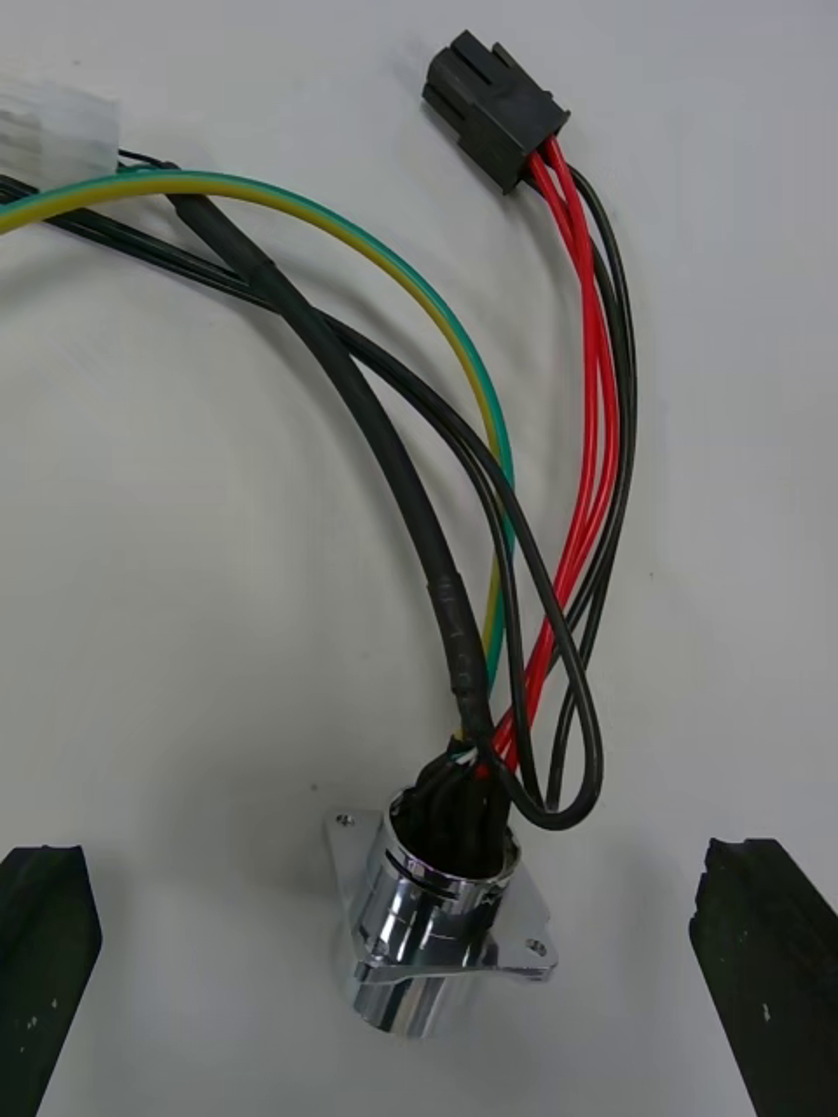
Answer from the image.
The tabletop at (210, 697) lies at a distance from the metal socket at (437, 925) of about 0.05 meters.
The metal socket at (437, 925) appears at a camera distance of 0.10 meters.
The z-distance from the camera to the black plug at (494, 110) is 0.13 meters.
